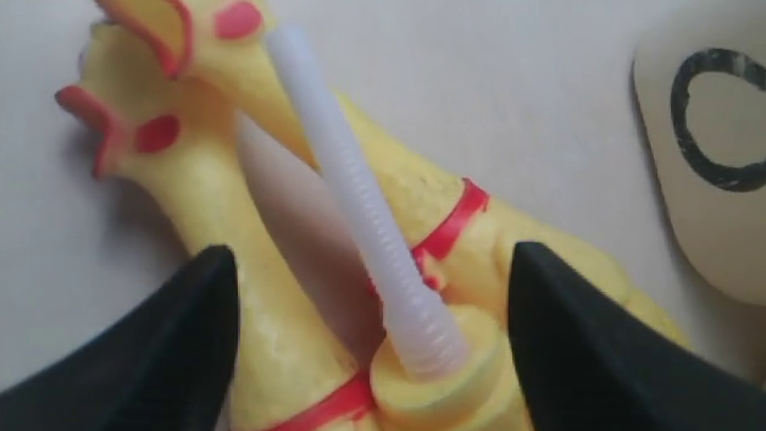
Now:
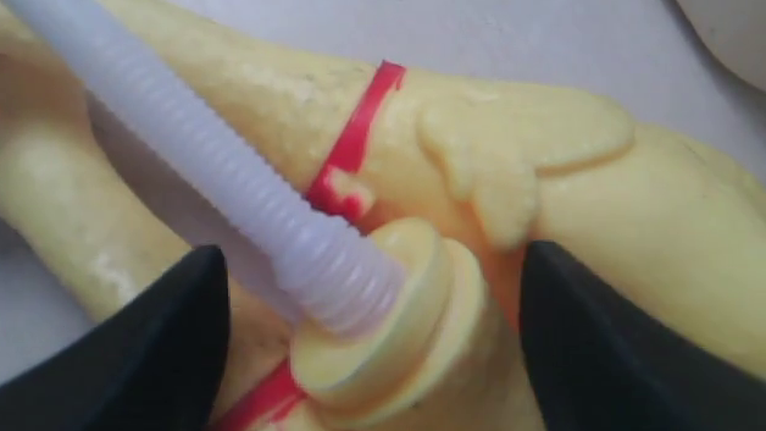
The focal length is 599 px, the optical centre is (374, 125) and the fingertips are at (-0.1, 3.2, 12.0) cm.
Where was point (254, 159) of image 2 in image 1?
[398, 237]
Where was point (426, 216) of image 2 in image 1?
[481, 308]
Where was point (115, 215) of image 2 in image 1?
[249, 228]
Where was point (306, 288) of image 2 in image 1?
[405, 336]
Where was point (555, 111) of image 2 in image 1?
[585, 263]
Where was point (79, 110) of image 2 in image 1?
[235, 137]
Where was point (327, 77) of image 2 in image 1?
[435, 183]
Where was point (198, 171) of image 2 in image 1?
[364, 237]
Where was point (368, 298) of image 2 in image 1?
[444, 356]
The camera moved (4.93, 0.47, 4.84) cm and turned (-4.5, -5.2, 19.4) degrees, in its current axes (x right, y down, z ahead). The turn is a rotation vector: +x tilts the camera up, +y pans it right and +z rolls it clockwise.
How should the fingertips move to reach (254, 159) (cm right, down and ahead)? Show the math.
Match in image 1: (398, 237)
Lens distortion: small
With the camera's turn undone = (398, 237) rotated by (4.5, 5.2, -19.4) degrees = (479, 167)
Parallax in x = 479 − 254 = 225 px
Pixels from centre = 479 − 374 = 105 px
Depth = (focal length × move right − pixels from centre × move ahead) ÷ parallax = (599 × 4.93 − 105 × 4.84) ÷ 225 = (2953.07 − 508.2) ÷ 225 = 2444.87 ÷ 225 = 10.9 cm
Right of the camera = (x − centre x) × depth ÷ focal length = (254 − 374) × 10.9 ÷ 599 = -2.2 cm
Down from the camera = (y − centre y) × depth ÷ focal length = (159 − 125) × 10.9 ÷ 599 = 0.6 cm
Offset = (right, down, depth) − fingertips = (-2.2, 0.6, 10.9) − (-0.1, 3.2, 12.0) = (-2.1, -2.6, -1.1) cm
Would closing now pinch that exact spot? no
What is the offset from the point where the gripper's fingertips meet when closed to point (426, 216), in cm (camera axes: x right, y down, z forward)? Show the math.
Match in image 1: (481, 308)
Lens distortion: small
With the camera's turn undone = (481, 308) rotated by (4.5, 5.2, -19.4) degrees = (582, 207)
Parallax in x = 582 − 426 = 156 px
Pixels from centre = 582 − 374 = 208 px
Depth = (focal length × move right − pixels from centre × move ahead) ÷ parallax = (599 × 4.93 − 208 × 4.84) ÷ 156 = (2953.07 − 1006.72) ÷ 156 = 1946.35 ÷ 156 = 12.5 cm
Right of the camera = (x − centre x) × depth ÷ focal length = (426 − 374) × 12.5 ÷ 599 = 1.1 cm
Down from the camera = (y − centre y) × depth ÷ focal length = (216 − 125) × 12.5 ÷ 599 = 1.9 cm
Offset = (right, down, depth) − fingertips = (1.1, 1.9, 12.5) − (-0.1, 3.2, 12.0) = (1.2, -1.3, 0.5) cm
Would closing now pinch that exact spot? maybe
